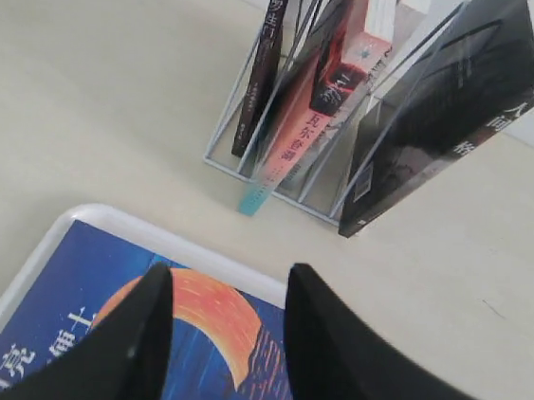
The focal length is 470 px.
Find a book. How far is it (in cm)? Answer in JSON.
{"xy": [480, 81], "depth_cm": 30.8}
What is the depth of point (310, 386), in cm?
9.4
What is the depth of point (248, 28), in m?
0.560
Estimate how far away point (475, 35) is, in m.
0.347
